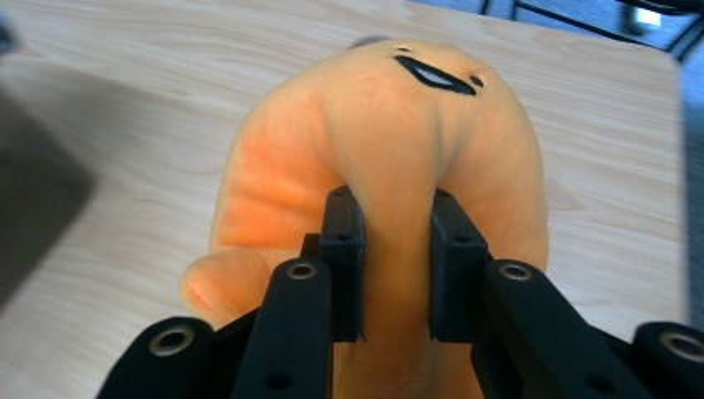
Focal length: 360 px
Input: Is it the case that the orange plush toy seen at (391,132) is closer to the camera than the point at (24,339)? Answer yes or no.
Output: Yes.
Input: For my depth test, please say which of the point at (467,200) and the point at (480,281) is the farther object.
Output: The point at (467,200).
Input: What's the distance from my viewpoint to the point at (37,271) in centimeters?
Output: Approx. 24.6 cm.
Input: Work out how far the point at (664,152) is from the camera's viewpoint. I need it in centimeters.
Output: Approx. 26.6 cm.
